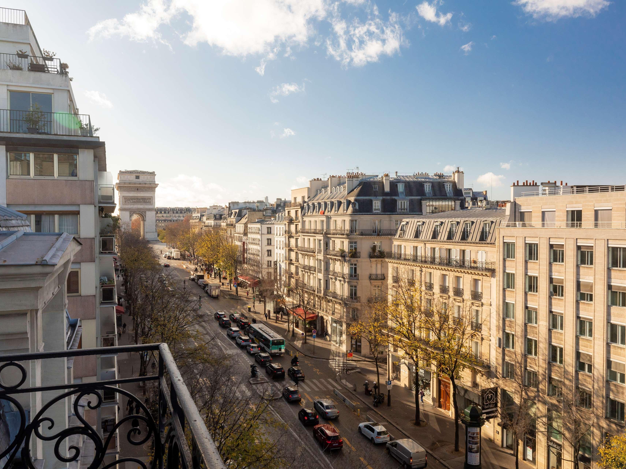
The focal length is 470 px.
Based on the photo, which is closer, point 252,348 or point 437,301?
point 437,301

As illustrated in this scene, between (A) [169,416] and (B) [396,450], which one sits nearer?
(A) [169,416]

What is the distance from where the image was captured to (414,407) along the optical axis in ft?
124

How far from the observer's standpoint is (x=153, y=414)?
74.3ft

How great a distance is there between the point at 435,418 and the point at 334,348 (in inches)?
763

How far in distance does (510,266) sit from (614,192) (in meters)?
7.88

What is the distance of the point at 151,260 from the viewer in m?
73.2

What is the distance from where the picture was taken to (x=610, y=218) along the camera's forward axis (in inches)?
1075

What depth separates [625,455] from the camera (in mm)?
20086

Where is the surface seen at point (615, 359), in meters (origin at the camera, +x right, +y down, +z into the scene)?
(16.35, 6.77, 25.34)

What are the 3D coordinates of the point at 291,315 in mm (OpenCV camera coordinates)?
(-3045, 11726, 67172)

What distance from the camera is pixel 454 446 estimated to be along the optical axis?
100 ft

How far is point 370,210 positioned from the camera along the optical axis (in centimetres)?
5297

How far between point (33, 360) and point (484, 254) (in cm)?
3292

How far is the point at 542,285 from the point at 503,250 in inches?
157

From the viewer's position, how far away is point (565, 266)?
28064 mm

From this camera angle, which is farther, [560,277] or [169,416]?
[560,277]

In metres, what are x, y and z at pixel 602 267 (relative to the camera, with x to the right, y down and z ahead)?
(16.06, 1.85, 26.02)

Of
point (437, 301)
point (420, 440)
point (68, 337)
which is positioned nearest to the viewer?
point (68, 337)

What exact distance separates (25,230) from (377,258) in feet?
143

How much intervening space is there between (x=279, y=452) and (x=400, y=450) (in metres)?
8.63

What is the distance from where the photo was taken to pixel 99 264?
28650 millimetres

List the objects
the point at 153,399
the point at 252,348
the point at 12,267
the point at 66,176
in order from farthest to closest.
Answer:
1. the point at 252,348
2. the point at 153,399
3. the point at 66,176
4. the point at 12,267
